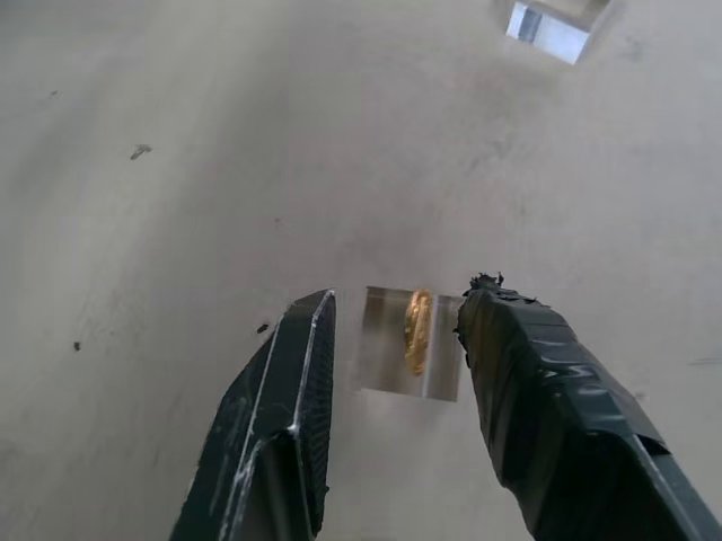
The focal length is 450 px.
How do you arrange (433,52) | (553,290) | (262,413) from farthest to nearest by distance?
(433,52), (553,290), (262,413)

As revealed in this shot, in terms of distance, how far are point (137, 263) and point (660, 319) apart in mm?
169

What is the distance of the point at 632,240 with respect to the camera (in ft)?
0.464

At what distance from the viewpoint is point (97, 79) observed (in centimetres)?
18.3

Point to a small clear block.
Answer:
(408,357)

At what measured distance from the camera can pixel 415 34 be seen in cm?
18.0

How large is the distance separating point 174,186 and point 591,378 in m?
0.148

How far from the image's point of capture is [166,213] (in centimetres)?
15.8

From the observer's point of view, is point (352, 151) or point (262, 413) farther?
point (352, 151)

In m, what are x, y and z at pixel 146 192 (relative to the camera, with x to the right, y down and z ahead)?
(-0.076, -0.029, 0.162)

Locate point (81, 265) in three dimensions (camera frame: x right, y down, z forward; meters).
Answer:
(-0.095, -0.002, 0.153)

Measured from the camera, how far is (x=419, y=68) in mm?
174

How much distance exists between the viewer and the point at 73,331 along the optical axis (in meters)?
0.144

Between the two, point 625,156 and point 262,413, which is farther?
point 625,156

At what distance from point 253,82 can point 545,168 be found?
11.7cm

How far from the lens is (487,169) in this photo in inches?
6.12

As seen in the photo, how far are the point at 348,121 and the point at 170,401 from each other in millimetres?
115

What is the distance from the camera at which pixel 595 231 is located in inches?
5.65
